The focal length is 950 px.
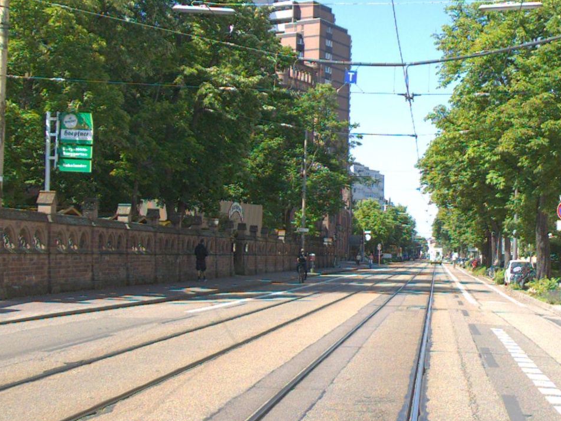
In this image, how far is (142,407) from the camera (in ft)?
30.0

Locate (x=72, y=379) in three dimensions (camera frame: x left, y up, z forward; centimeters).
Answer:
(232, -182, 1096)

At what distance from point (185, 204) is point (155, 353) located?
39203mm

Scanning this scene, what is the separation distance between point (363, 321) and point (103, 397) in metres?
11.1

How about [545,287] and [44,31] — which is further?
[545,287]

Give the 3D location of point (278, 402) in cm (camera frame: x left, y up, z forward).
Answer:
(2, -183, 957)

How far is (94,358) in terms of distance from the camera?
43.0 ft

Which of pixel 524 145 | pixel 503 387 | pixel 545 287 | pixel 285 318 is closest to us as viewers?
pixel 503 387

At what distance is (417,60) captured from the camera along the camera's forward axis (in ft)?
84.1

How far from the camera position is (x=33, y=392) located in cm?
996

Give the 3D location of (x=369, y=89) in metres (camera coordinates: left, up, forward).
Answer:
(-2.41, 3.10, 25.74)

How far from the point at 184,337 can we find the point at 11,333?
9.85 ft

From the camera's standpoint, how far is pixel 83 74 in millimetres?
31107

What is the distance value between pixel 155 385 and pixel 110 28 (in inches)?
1137

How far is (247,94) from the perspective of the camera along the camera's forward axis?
52.6 metres

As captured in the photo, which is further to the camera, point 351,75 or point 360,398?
point 351,75

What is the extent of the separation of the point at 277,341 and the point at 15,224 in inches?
510

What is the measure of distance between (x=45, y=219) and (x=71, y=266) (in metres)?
2.33

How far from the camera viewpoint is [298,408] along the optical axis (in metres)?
9.08

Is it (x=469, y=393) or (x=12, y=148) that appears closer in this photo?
(x=469, y=393)

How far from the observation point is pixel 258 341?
51.4 feet

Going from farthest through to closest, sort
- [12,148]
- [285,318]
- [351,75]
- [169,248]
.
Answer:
[169,248] > [12,148] > [351,75] > [285,318]

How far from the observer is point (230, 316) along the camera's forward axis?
21456mm
